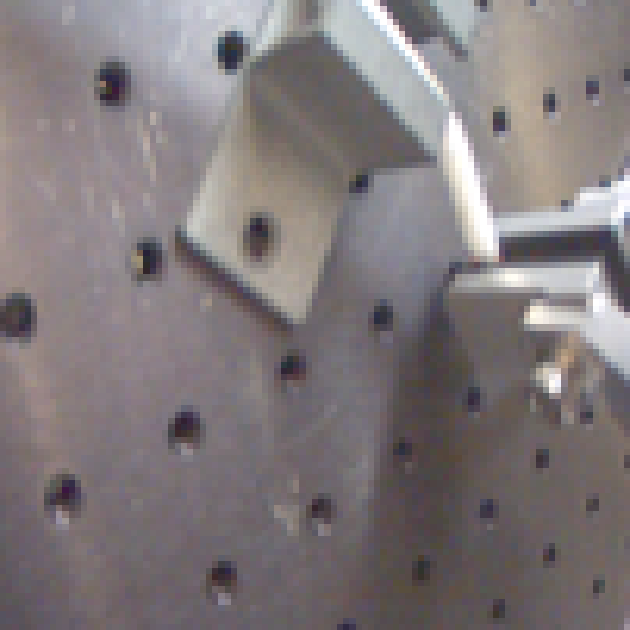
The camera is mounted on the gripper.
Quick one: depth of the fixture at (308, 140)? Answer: That's 131mm.
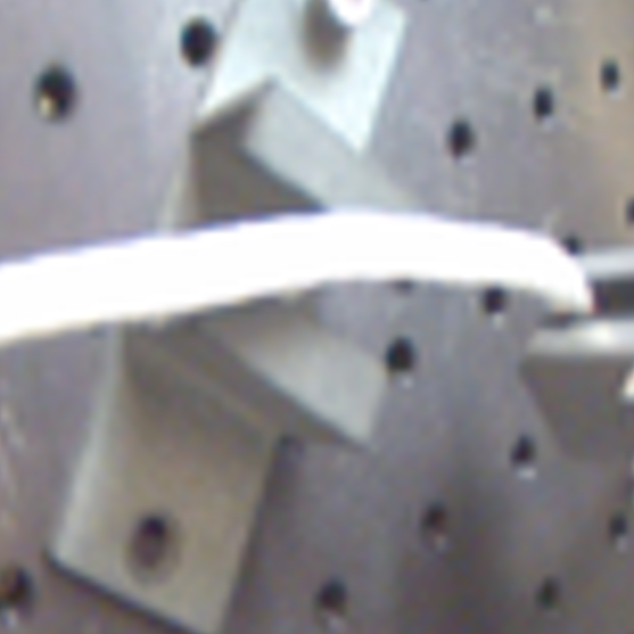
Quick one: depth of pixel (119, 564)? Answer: That's 125mm.
